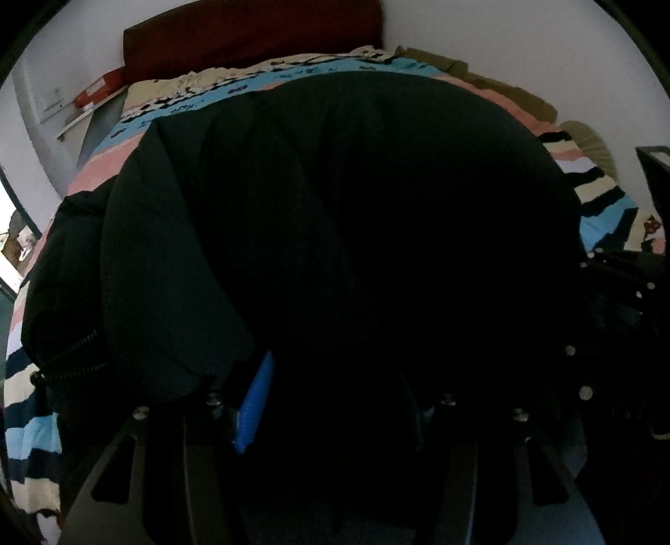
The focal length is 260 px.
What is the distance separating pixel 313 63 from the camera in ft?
2.759

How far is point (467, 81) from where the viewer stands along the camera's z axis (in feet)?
2.339

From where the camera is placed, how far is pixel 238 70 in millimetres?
863

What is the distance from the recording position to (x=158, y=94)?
2.475ft

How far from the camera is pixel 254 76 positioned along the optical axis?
76.4cm

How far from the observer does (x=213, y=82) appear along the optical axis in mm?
787

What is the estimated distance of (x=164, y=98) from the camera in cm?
73.5

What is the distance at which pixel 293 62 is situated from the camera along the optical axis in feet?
2.836
